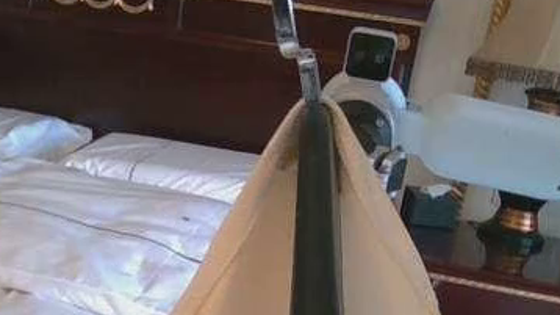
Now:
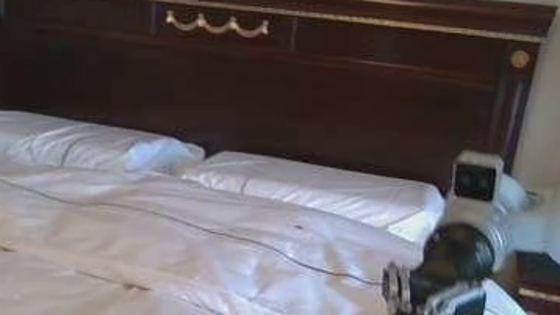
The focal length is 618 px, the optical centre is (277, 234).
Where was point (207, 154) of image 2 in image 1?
[95, 136]
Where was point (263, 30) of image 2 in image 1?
[149, 6]
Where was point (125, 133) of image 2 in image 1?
[5, 114]
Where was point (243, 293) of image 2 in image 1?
[127, 293]
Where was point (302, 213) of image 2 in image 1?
[191, 203]
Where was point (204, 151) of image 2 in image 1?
[91, 132]
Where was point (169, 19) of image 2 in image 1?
out of view
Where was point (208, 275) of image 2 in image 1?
[91, 275]
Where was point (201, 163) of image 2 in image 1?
[87, 147]
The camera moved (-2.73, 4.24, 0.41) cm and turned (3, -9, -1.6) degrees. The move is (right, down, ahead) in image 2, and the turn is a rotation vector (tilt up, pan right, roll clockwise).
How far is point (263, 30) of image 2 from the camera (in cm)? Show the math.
Same point in image 1: (149, 6)
Lens distortion: small
Without the rotation = (149, 6) rotated by (-3, 9, 1.6) degrees = (255, 44)
Parallax in y = 44 - 30 = 14 px
Pixels from centre = 44 - 234 = -190 px
Depth = (focal length * move down - pixels from centre * move ahead) / parallax = (618 * 4.24 - (-190) * 0.41) / 14 = (2620.32 - (-77.9)) / 14 = 2698.22 / 14 = 192.7 cm
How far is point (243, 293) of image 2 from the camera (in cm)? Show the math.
Same point in image 1: (127, 293)
Lens distortion: small
Without the rotation = (127, 293) rotated by (-3, 9, 1.6) degrees = (224, 321)
Parallax in y = 321 - 293 = 28 px
Pixels from centre = 321 - 234 = 87 px
Depth = (focal length * move down - pixels from centre * move ahead) / parallax = (618 * 4.24 - 87 * 0.41) / 28 = (2620.32 - 35.67) / 28 = 2584.65 / 28 = 92.3 cm
